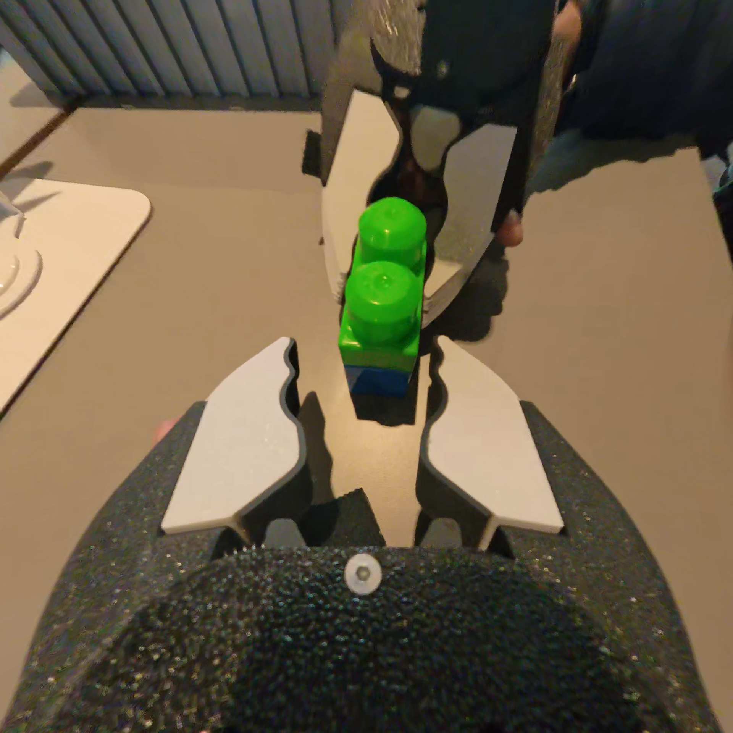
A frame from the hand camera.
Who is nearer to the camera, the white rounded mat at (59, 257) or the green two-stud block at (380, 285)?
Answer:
The green two-stud block is nearer the lens.
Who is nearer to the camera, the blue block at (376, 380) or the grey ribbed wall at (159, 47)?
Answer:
The blue block is nearer the lens.
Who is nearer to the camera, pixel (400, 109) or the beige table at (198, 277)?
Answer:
Pixel (400, 109) is nearer the lens.
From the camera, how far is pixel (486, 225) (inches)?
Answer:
Looks like 5.4in.
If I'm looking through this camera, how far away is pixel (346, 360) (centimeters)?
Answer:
Somewhere near 13.2cm.
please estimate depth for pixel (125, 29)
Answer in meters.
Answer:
It's roughly 0.280m from the lens.
